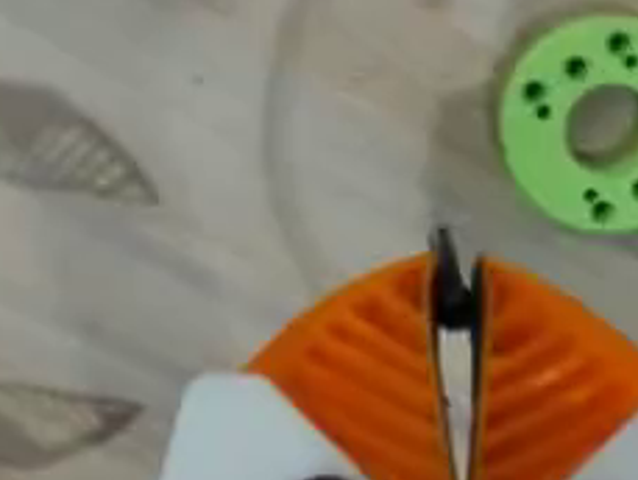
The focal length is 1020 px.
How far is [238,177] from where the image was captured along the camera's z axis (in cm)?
44.7

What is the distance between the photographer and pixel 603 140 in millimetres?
422

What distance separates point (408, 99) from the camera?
16.87 inches

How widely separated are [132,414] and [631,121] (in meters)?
0.263

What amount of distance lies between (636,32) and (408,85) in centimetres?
9.6

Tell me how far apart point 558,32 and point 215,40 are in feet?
0.463

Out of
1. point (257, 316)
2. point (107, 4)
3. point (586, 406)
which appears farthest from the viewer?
point (257, 316)

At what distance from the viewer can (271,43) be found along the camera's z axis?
429mm

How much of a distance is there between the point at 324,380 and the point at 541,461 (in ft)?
0.125

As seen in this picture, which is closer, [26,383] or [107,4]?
[107,4]

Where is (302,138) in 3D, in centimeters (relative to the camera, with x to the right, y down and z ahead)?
(-0.6, -4.3, 43.9)

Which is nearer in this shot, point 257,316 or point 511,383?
point 511,383

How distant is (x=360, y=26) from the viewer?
1.385 feet

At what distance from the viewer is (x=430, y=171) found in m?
0.436

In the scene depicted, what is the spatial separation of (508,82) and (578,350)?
26.7 cm

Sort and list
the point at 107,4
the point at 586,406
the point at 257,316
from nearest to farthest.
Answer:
the point at 586,406 < the point at 107,4 < the point at 257,316

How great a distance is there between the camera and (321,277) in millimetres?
456

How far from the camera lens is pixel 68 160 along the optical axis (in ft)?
1.492

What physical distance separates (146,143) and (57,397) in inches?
5.12

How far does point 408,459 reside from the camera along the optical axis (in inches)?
6.15

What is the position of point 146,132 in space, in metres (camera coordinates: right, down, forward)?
(-0.072, -0.046, 0.447)

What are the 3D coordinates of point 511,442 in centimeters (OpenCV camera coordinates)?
(3.0, 3.2, 15.7)

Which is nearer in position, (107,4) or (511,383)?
(511,383)
